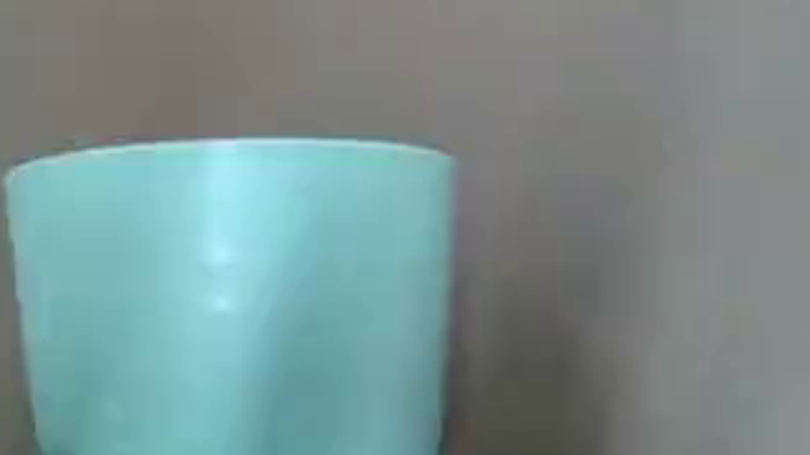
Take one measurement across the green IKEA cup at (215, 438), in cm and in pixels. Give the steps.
Physical size ≈ 6.1 cm
Edge pixels: (38, 438), (438, 438)
Size in pixels = 438 - 38 = 400 px
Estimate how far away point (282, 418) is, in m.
0.134
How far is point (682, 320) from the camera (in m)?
0.184
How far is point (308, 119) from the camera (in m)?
0.207
